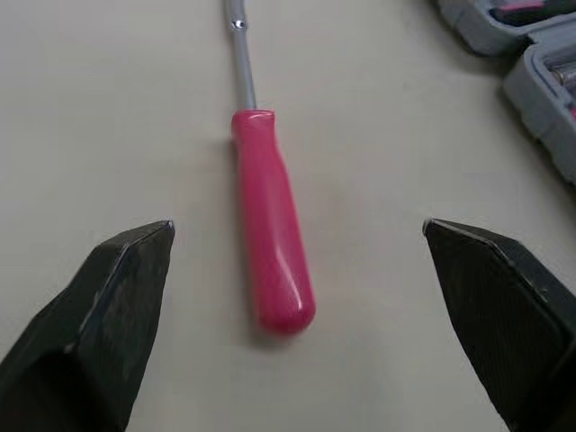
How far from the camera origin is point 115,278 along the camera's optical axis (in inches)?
2.47

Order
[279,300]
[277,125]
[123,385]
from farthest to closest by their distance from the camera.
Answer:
[277,125], [279,300], [123,385]

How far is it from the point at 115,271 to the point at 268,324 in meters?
0.067

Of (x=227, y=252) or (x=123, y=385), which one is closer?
(x=123, y=385)

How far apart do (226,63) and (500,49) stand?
0.501 feet

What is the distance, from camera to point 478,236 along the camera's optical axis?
0.074 m

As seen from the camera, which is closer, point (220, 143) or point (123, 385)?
point (123, 385)

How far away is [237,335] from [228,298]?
1.4cm

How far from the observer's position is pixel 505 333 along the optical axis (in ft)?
0.216

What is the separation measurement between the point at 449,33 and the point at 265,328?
198 mm

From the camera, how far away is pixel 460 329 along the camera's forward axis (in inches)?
3.23

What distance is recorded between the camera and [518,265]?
64 mm

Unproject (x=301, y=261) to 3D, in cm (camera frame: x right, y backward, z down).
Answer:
(0.4, -12.8, 1.6)

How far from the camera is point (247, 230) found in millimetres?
134

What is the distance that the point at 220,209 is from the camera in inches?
5.79

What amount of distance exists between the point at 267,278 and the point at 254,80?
10.3 cm

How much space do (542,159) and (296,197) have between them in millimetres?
130

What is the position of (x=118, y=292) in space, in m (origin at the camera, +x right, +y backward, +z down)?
(-0.031, -0.064, 0.014)

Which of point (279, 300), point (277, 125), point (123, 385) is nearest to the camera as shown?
point (123, 385)

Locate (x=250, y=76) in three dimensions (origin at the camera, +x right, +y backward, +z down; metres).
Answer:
(-0.019, -0.176, -0.069)

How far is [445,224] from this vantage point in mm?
89

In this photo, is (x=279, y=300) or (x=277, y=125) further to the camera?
(x=277, y=125)

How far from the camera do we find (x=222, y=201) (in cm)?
14.9
